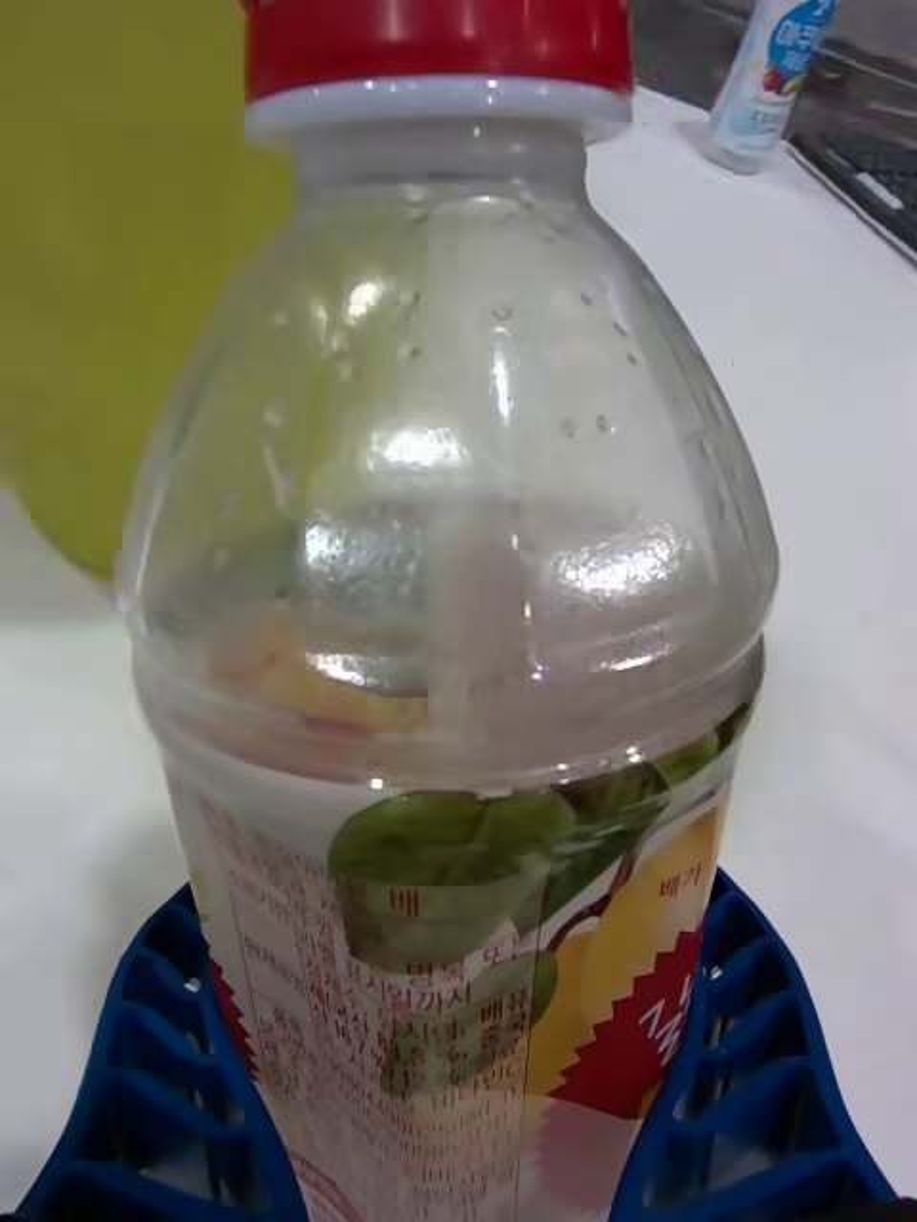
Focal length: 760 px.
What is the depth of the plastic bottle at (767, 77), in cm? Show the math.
Real span ≈ 5.8 cm
Edges: (733, 63), (798, 91)
Apparent span = √((798 − 733)² + (91 − 63)²) = 71 px
Distance = focal length × real span ÷ apparent span = 760 × 5.8 ÷ 71 = 62.1 cm
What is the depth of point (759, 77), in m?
0.595
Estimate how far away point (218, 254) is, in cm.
18.5
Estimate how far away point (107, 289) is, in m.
0.191
